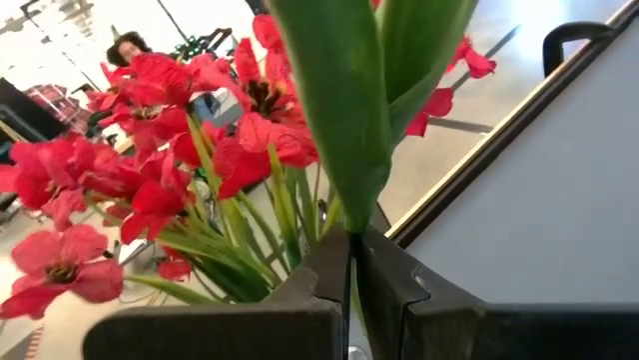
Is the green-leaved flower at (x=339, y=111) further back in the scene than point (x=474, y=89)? no
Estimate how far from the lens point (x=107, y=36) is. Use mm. 3102
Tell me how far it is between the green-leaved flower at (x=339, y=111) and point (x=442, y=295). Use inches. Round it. 2
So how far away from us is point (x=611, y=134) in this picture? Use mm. 411
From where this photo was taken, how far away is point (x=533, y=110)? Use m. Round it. 0.50
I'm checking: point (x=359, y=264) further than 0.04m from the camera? yes
